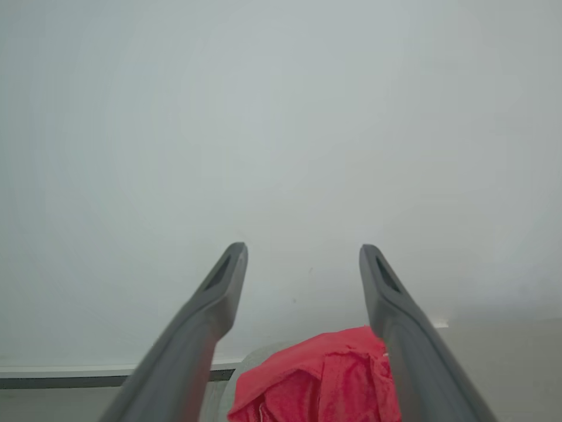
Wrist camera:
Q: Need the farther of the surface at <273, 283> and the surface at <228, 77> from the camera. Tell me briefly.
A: The surface at <273, 283> is the more distant one.
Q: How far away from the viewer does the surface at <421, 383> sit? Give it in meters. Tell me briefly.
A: I'd estimate 0.056 m.
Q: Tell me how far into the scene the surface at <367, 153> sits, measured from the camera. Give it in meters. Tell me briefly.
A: Maybe 0.605 m.
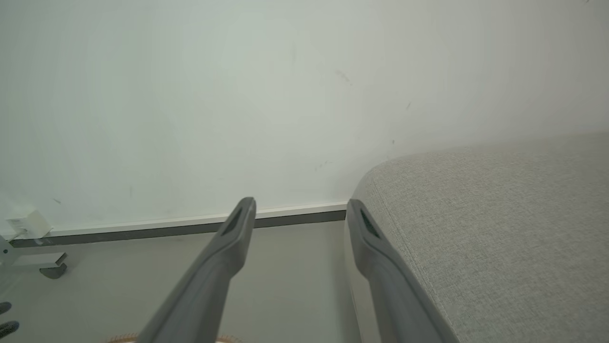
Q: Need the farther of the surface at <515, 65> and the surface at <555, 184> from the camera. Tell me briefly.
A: The surface at <515, 65> is the more distant one.
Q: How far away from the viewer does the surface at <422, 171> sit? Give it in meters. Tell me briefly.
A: I'd estimate 0.326 m.
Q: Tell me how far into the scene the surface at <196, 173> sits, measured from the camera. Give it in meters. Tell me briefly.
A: Maybe 0.651 m.
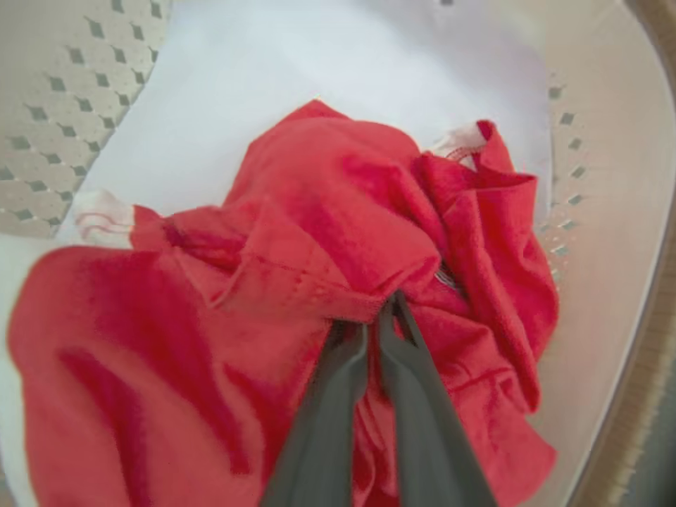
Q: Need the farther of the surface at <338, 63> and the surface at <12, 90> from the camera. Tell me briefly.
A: The surface at <338, 63> is the more distant one.
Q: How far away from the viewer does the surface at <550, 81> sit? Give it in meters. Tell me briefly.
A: I'd estimate 0.142 m.
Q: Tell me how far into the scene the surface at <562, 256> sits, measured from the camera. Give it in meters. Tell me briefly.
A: Maybe 0.143 m.
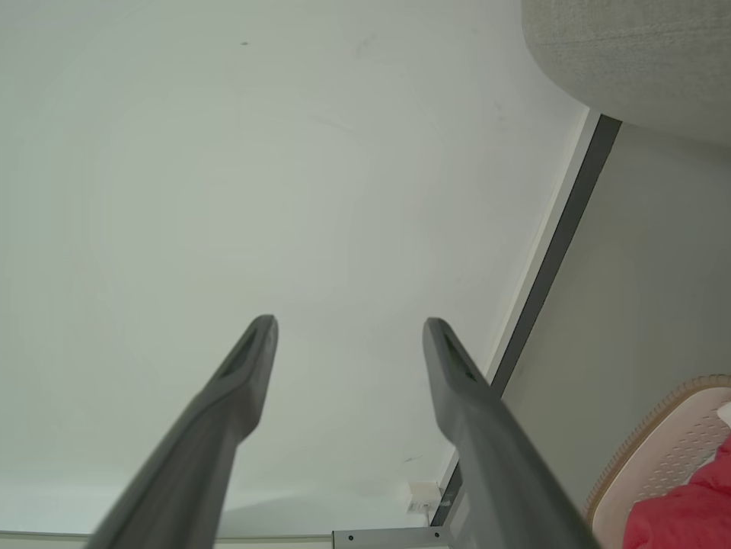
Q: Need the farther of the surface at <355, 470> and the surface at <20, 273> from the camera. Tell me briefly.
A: The surface at <355, 470> is the more distant one.
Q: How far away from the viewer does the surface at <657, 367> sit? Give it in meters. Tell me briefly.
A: I'd estimate 0.518 m.
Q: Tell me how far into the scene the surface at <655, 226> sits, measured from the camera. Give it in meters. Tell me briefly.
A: Maybe 0.552 m.
